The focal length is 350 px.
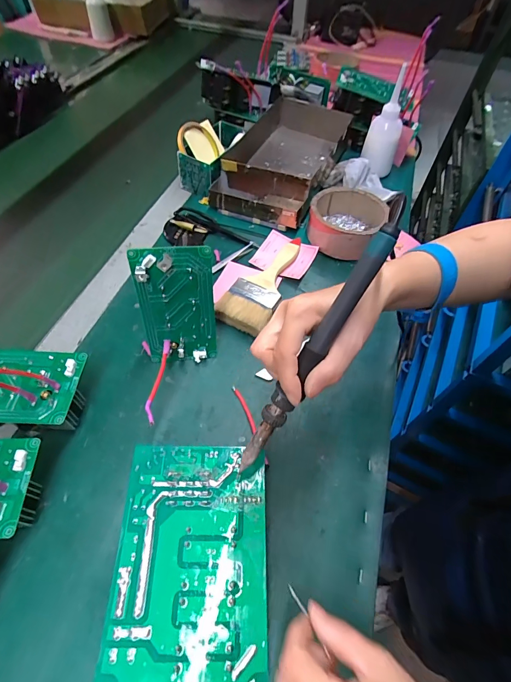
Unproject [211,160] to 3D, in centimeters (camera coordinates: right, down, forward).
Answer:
(-7.8, -31.7, 60.8)

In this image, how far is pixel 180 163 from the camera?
593 mm

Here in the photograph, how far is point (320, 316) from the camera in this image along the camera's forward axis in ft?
0.779

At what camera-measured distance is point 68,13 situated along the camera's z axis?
1.011 metres

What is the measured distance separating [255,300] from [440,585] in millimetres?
491

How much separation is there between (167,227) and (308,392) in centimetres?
42.9

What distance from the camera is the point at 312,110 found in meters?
0.711

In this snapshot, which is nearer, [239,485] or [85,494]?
[239,485]

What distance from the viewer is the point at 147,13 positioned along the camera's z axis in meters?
1.124

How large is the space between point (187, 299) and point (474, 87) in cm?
133.3

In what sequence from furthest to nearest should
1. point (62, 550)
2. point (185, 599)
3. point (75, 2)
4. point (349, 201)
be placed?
point (75, 2) → point (349, 201) → point (62, 550) → point (185, 599)

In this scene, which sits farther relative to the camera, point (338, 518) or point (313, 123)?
point (313, 123)

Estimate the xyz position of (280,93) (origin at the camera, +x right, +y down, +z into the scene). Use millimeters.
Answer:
(54, -533, 744)

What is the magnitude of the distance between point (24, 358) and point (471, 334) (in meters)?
0.687

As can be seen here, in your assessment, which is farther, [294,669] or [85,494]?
[85,494]

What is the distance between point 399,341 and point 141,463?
0.340m

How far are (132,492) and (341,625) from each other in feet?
0.594

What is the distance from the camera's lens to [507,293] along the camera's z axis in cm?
32.8

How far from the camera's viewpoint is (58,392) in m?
0.344

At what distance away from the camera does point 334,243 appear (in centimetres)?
53.0

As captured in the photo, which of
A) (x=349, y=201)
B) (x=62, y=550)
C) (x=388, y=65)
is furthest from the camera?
(x=388, y=65)

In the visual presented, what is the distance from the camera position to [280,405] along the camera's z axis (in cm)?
25.0

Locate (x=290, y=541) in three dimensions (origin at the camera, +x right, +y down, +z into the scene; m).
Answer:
(0.034, 0.191, 0.329)
